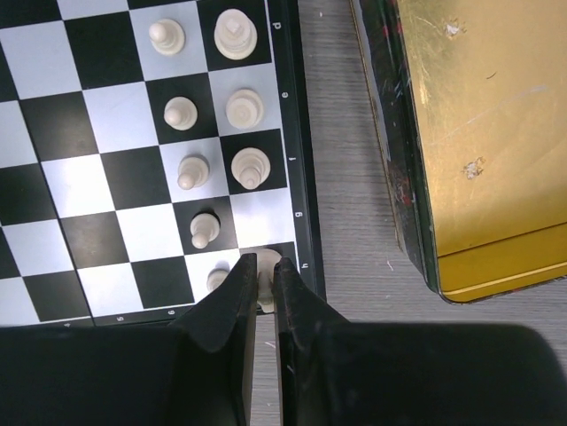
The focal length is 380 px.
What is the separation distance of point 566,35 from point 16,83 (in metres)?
0.280

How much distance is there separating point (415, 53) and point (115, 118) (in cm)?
15.8

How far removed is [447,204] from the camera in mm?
228

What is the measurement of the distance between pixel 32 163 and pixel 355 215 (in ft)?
0.593

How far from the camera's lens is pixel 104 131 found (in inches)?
7.58

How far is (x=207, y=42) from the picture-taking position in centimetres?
18.2

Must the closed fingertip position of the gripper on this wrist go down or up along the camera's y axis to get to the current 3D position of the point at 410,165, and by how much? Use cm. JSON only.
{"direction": "up", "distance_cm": 4.1}

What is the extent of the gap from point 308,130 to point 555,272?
14.4 centimetres

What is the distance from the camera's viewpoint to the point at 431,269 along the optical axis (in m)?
0.190

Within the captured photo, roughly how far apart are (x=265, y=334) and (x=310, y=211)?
0.315 feet

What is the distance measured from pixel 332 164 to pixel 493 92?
3.69 inches

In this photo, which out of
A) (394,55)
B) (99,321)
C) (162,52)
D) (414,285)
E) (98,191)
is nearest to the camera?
(394,55)

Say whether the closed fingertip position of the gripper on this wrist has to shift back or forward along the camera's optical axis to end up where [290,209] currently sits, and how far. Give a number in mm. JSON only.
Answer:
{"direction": "forward", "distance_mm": 62}

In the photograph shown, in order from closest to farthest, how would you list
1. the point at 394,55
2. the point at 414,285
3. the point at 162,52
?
the point at 394,55
the point at 162,52
the point at 414,285

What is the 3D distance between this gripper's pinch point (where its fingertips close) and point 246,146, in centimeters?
7.5

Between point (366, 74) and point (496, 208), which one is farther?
point (496, 208)

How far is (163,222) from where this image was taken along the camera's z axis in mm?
210

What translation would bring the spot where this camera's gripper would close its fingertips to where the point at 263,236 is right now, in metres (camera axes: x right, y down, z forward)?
(-0.004, -0.007, 0.066)

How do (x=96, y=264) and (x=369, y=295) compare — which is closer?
(x=96, y=264)

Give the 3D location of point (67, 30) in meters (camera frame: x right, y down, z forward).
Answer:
(-0.102, -0.086, 0.177)

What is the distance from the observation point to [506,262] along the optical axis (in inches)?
8.54

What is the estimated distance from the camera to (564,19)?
7.85 inches

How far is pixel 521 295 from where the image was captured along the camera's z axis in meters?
0.255

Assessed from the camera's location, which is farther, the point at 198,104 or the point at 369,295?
the point at 369,295

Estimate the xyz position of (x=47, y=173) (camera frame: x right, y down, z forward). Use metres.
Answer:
(-0.125, -0.021, 0.197)

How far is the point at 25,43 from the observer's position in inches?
6.99

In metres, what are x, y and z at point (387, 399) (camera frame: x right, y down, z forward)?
(0.008, 0.015, 0.030)
